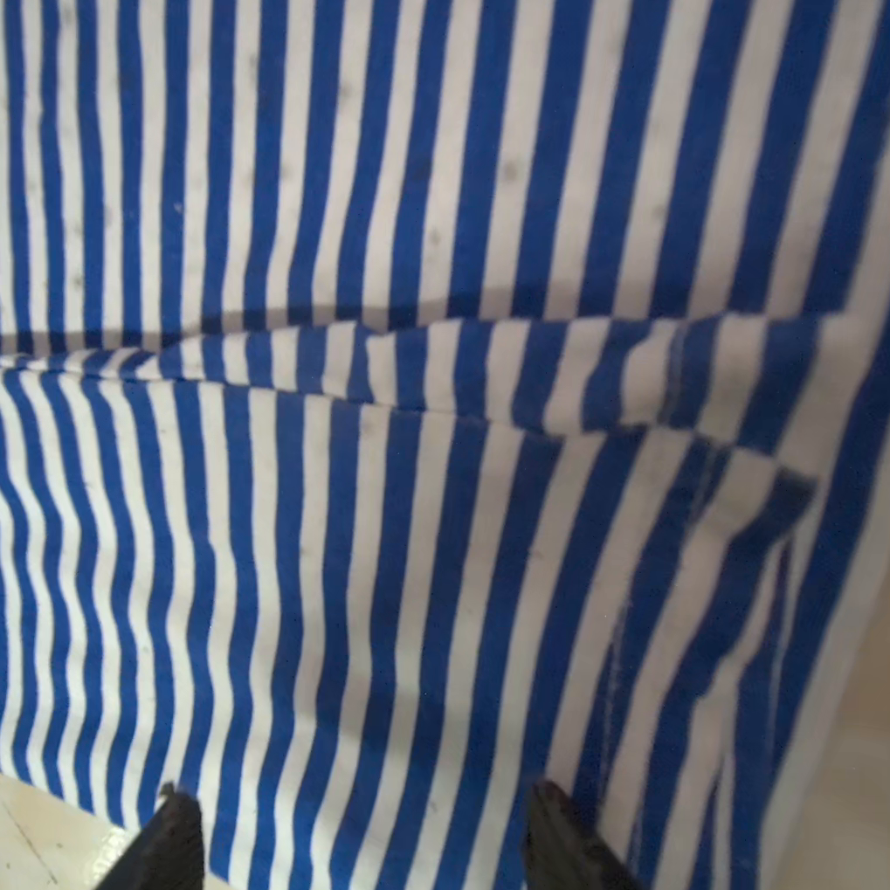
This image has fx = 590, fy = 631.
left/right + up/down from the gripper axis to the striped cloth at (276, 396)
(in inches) Left 0.5 in and up 2.2 in
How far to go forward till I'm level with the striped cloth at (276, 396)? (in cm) 3.5 cm
